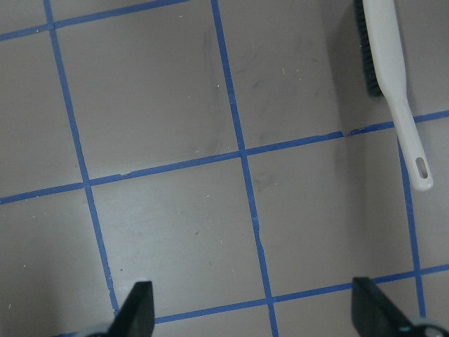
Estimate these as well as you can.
**Question:** If we only count the gripper's forward direction, how far is the brush handle at (415, 159) from the fingertips?
**Answer:** 26.2 cm forward.

**Question:** For alignment with the brush handle at (415, 159), would you move the gripper left or right?
**Answer:** Confirmed: right.

**Question:** In the wrist camera, up or down from the end effector centerline, how far is the brush handle at (415, 159)?
**Answer:** Approximately 4.4 cm up.

